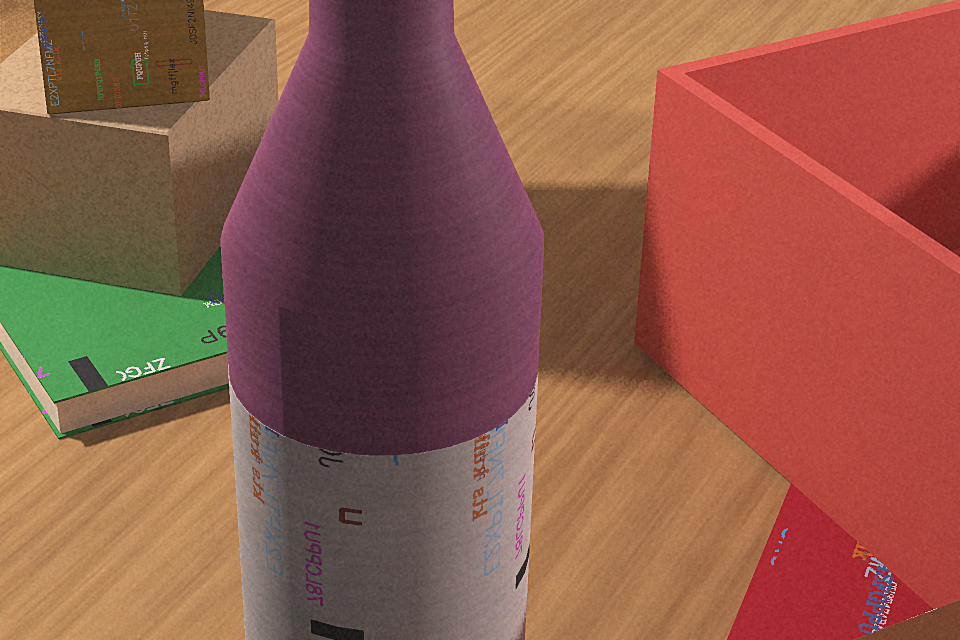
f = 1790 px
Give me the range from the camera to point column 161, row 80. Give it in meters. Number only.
0.685
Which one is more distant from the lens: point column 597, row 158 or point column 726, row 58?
point column 597, row 158
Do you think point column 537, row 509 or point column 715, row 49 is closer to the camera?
point column 537, row 509
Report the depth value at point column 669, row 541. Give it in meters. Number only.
0.619
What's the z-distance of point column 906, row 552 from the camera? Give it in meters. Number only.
0.595
